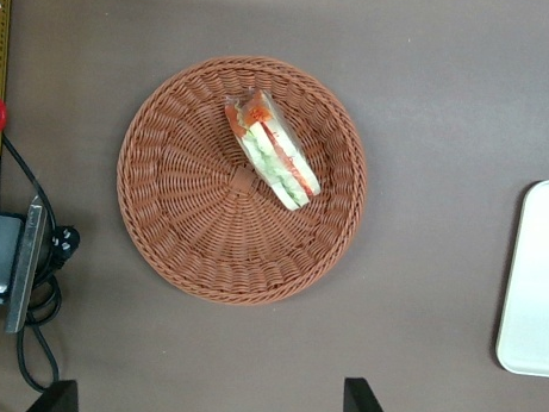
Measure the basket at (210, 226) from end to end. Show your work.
Real size ≈ 29.0 cm
Endpoints: (118, 180), (366, 180)
Size in the image = 366 - 118 = 248 px
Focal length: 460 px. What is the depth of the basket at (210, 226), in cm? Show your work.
Depth = focal length · real size / size in the image = 460 · 29.0 / 248 = 53.8 cm
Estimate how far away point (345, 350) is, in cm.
61.8
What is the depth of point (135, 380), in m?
0.616
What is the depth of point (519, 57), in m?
0.585
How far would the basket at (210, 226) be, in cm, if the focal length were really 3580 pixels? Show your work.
Depth = focal length · real size / size in the image = 3580 · 29.0 / 248 = 418.6 cm
